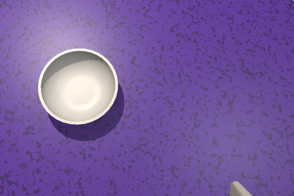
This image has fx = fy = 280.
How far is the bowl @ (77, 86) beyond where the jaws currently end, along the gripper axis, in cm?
approx. 21.6 cm

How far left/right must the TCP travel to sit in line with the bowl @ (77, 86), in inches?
1.6 in left

